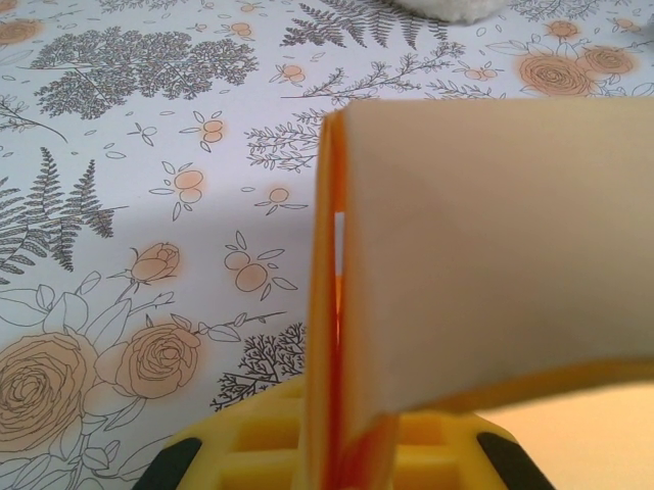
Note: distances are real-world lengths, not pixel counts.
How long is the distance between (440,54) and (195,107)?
14.9cm

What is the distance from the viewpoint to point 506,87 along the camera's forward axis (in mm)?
224

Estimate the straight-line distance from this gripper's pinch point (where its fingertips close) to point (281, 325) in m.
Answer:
0.054

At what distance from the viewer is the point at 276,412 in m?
0.070

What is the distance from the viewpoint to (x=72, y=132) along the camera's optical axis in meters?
0.199

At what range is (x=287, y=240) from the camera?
164 millimetres

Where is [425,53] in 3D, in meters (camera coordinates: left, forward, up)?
(-0.058, 0.242, 0.118)

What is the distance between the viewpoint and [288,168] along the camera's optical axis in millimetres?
187

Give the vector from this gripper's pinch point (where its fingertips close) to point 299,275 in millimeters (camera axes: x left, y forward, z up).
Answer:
(14, 62, 23)

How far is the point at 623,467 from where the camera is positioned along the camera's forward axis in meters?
0.118

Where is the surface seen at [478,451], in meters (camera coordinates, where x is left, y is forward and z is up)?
(-0.022, 0.058, -0.030)

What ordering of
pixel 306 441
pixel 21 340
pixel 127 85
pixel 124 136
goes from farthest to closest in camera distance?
pixel 127 85, pixel 124 136, pixel 21 340, pixel 306 441

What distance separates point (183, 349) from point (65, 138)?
13.4 cm

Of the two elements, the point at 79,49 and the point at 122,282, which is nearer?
the point at 122,282

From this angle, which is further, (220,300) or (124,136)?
(124,136)

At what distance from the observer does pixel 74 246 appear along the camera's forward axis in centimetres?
16.1

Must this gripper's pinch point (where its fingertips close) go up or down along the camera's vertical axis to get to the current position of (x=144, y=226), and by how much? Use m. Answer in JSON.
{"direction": "up", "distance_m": 0.043}

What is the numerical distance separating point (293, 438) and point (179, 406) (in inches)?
2.88

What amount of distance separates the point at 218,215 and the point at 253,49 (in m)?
0.128

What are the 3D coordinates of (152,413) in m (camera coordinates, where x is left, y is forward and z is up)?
(0.057, 0.126, -0.054)

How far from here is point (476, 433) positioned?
0.063 meters

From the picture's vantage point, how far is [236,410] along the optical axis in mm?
72

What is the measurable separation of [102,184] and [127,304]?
0.216ft

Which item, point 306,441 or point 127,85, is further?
point 127,85

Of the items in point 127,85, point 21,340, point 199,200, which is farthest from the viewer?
point 127,85

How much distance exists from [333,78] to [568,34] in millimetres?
163

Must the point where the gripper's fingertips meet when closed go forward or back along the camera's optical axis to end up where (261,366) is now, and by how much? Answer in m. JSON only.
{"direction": "forward", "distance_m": 0.042}
